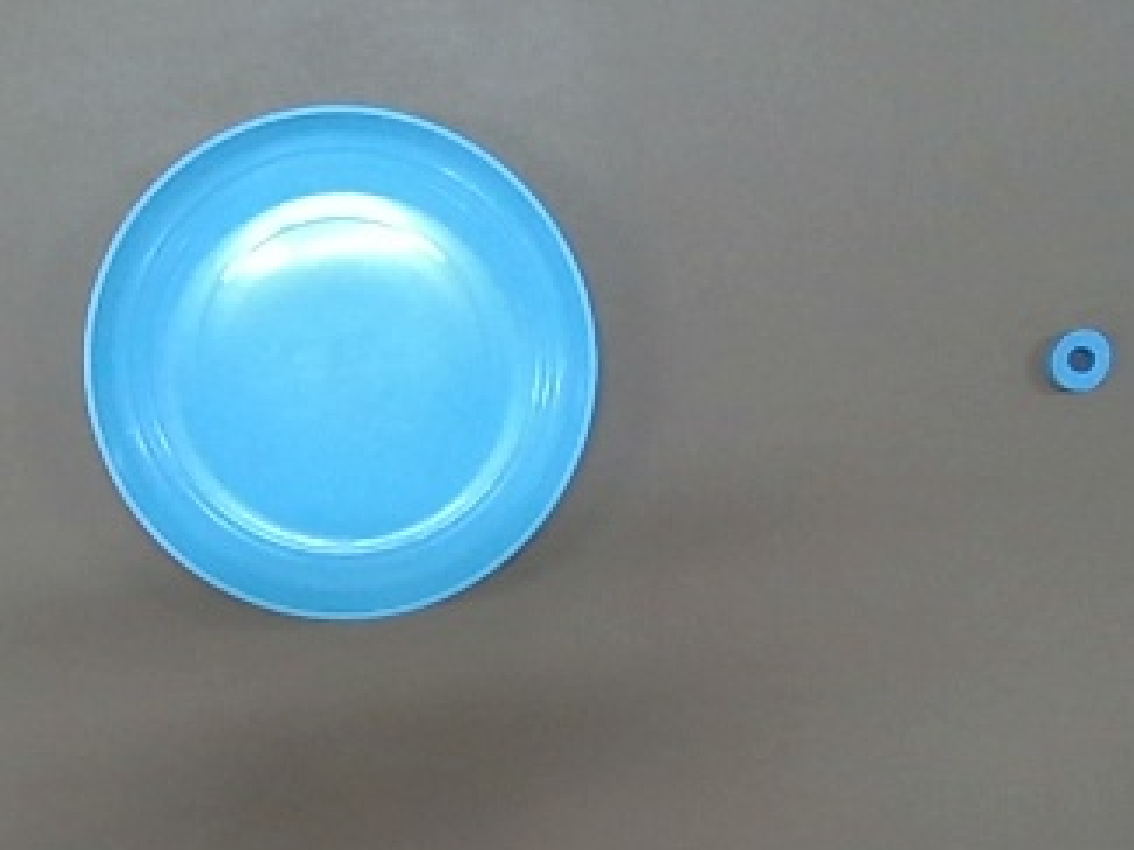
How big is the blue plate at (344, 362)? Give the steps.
True size ≈ 19.7 cm
Opposite edges: (341, 106), (341, 617)
Size in pixels = 617 - 106 = 511 px
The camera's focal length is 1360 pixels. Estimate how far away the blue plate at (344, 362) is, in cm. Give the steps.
Depth = focal length * true size / size in pixels = 1360 * 19.7 / 511 = 52.4 cm
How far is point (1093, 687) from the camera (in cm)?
58.1
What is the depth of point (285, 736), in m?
0.575
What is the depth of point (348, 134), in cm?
51.5
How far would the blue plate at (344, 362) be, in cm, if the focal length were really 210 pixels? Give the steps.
Depth = focal length * true size / size in pixels = 210 * 19.7 / 511 = 8.1 cm
